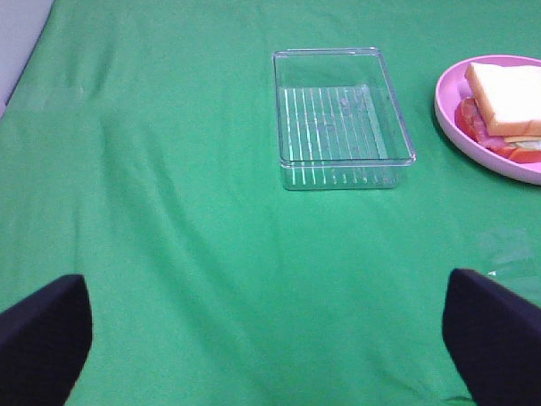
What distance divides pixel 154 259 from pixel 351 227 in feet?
0.63

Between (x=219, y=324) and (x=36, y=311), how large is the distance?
0.29 meters

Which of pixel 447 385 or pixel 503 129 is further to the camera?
pixel 503 129

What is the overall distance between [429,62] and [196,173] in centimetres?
36.6

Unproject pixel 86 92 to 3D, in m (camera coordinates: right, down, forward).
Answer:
(-0.234, -0.141, 0.556)

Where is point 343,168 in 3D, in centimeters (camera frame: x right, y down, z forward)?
(7.3, -3.5, 44.2)

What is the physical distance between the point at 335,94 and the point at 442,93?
128 mm

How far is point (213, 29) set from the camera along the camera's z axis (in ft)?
2.13

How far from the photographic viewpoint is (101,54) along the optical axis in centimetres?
60.5

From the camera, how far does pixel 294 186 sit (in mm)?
468

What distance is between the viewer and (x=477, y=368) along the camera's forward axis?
0.11 m

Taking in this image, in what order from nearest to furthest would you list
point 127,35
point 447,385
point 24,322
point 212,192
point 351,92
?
point 24,322
point 447,385
point 212,192
point 351,92
point 127,35

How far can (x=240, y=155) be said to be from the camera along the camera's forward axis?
0.49 meters

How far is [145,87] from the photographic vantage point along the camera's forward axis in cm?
56.4

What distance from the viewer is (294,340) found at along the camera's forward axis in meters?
0.37

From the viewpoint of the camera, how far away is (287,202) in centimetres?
45.4

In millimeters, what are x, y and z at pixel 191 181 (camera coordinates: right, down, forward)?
(-84, -23, 469)

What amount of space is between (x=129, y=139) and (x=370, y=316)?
0.33 m

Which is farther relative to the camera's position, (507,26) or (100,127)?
(507,26)

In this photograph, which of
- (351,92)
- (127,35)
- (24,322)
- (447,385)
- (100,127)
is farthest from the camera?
(127,35)

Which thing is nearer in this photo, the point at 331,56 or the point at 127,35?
the point at 331,56

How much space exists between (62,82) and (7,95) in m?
0.07

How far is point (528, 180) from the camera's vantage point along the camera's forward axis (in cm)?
46.2
